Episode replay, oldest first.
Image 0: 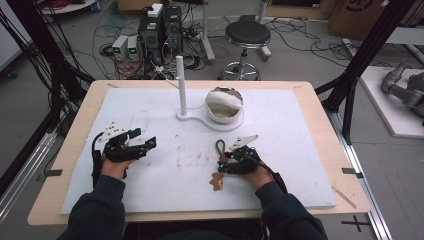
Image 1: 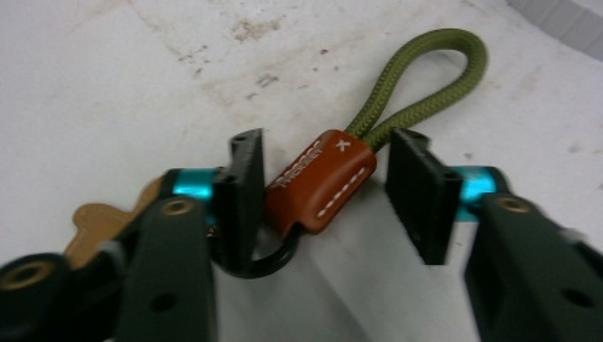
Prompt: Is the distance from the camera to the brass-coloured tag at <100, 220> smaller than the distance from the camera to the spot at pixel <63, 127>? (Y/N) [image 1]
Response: Y

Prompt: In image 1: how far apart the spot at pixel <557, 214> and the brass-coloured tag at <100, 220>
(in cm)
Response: 15.2 centimetres

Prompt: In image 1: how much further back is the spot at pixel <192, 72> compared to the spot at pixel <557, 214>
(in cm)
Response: 3.2 centimetres

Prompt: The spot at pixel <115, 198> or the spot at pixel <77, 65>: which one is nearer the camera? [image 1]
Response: The spot at pixel <115, 198>

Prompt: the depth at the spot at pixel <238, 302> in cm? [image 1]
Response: 9.5 centimetres

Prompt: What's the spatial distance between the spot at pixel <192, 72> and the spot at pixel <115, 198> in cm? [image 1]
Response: 6.1 centimetres

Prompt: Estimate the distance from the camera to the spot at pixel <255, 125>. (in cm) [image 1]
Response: 12.1 centimetres

